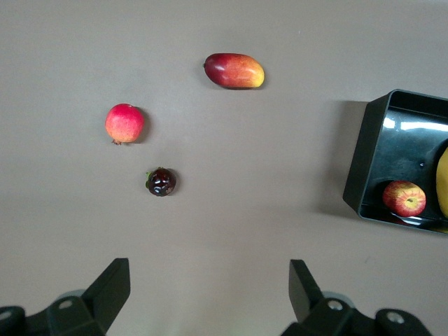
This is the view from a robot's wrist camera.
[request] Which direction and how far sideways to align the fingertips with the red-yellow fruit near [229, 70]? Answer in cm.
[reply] 1.5 centimeters to the right
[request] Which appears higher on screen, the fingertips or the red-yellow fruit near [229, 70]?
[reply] The red-yellow fruit near [229, 70]
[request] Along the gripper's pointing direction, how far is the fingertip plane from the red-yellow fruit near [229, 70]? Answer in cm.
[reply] 37.8 centimeters
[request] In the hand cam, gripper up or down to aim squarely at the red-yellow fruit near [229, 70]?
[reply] Up
